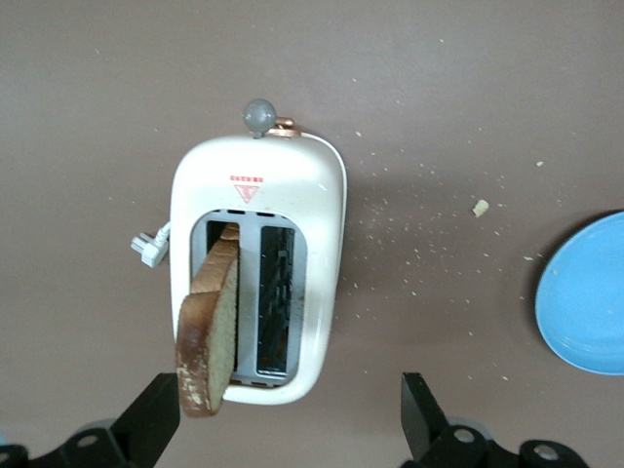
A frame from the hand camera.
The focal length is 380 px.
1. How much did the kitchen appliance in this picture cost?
Can't tell from the photo.
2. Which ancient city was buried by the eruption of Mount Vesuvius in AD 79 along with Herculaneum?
Pompeii was buried by that eruption along with Herculaneum.
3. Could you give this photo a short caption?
Bread slice in a white toaster
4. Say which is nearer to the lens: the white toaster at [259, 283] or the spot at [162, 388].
the spot at [162, 388]
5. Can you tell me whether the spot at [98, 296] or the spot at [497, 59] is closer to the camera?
the spot at [497, 59]
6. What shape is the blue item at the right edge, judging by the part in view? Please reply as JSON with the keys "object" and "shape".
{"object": "blue item at the right edge", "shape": "round"}
